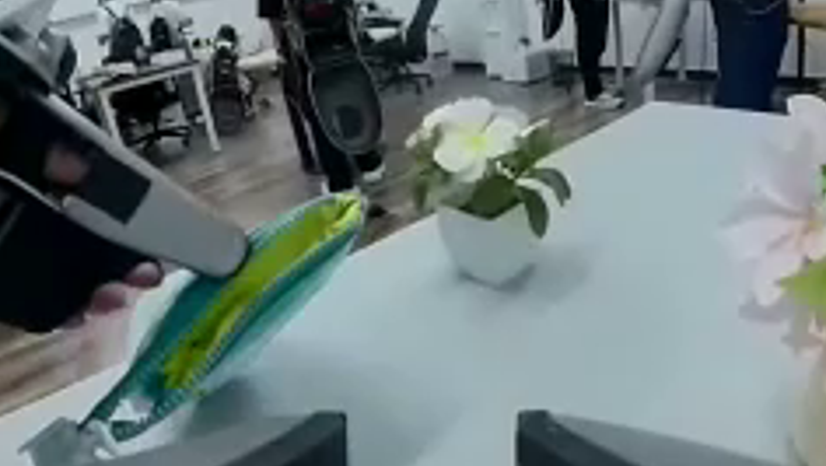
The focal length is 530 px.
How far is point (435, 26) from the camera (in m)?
5.363
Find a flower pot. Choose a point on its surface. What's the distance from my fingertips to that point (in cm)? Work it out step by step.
Where the fingertips would meet: at (396, 407), depth ~ 10.7 cm
Flower pot: at (498, 250), depth ~ 40.0 cm
Ahead = object depth - fingertip depth = 40.0 - 10.7 = 29.3 cm
Right of the fingertips ~ 6.0 cm
Down from the fingertips ~ 1.8 cm
Distance = sqrt(ahead**2 + right**2 + down**2) = sqrt(29.3**2 + 6.0**2 + 1.8**2) = 30.0 cm
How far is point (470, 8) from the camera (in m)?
4.972
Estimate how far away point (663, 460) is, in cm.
8.0
